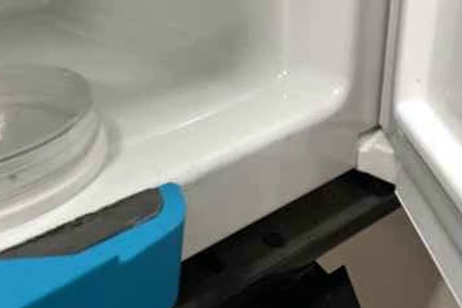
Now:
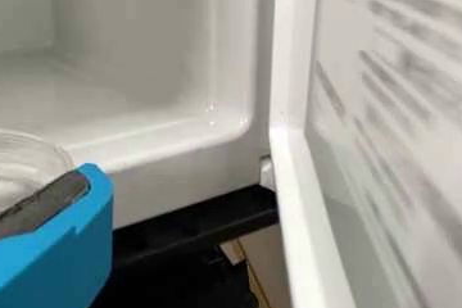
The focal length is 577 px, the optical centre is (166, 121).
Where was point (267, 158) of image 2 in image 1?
[369, 134]
